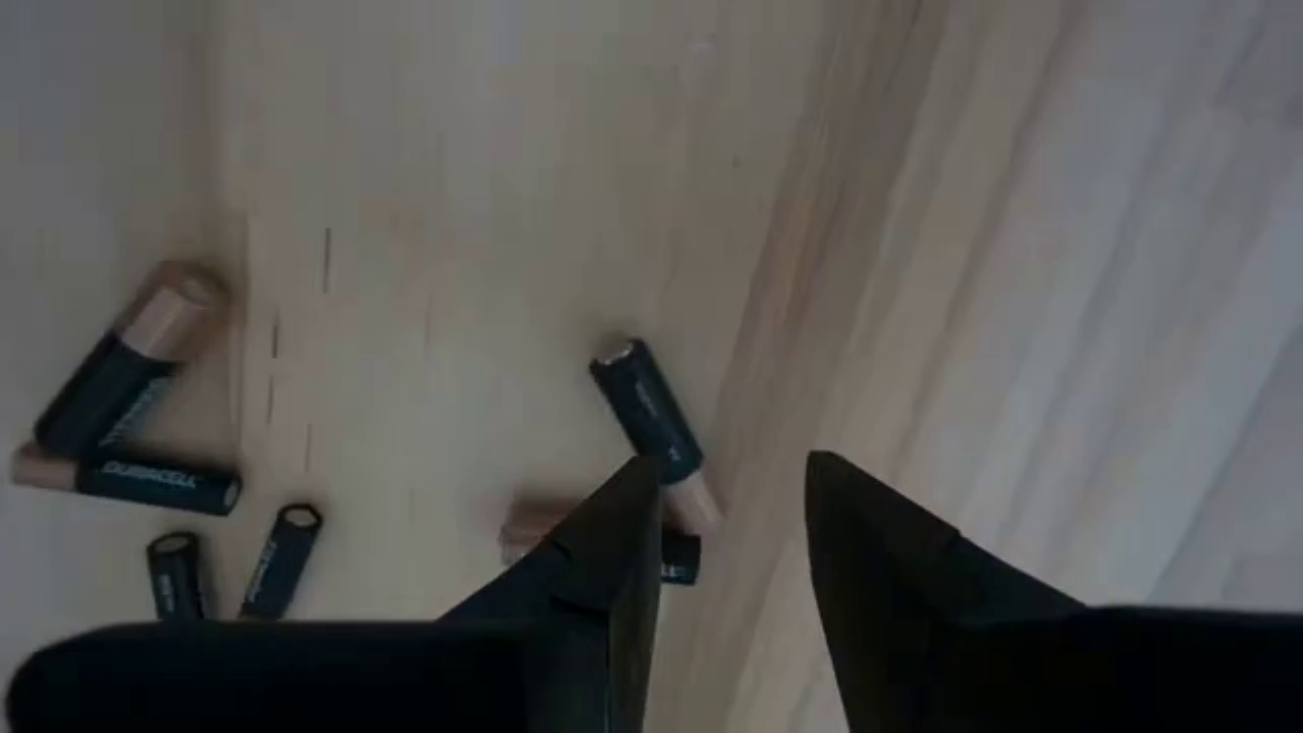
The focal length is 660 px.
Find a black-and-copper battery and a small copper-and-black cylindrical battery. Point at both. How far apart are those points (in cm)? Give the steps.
Black-and-copper battery: pixel (174, 556), depth ≈ 15.5 cm
Small copper-and-black cylindrical battery: pixel (155, 336), depth ≈ 13.6 cm
Offset across the image ≈ 5.2 cm
Depth offset = 15.5 - 13.6 = 1.9 cm
Distance = sqrt(offset across the image^2 + depth offset^2) = sqrt(5.2^2 + 1.9^2) = 5.5 cm
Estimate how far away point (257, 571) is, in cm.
16.1
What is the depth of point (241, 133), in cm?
13.2
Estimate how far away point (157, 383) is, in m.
0.14
